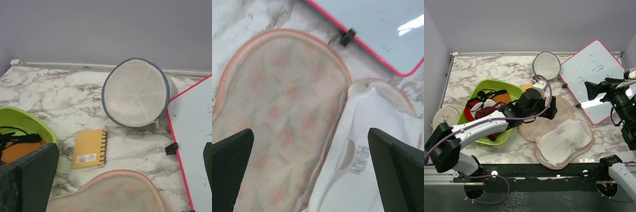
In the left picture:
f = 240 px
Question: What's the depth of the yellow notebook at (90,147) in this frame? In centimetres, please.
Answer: 59.6 centimetres

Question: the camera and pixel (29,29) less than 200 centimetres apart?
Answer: yes

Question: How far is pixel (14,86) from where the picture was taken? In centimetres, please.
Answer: 89.6 centimetres

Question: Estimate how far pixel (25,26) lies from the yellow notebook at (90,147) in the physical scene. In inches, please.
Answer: 20.2 inches

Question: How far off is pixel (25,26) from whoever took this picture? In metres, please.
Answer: 0.870 metres

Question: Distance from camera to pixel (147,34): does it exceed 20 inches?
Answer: yes

